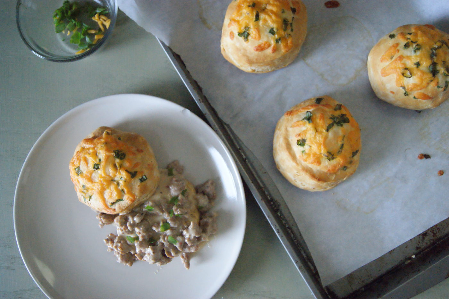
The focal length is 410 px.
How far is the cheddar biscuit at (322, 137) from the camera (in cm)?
41.0
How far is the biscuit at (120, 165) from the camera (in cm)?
41.2
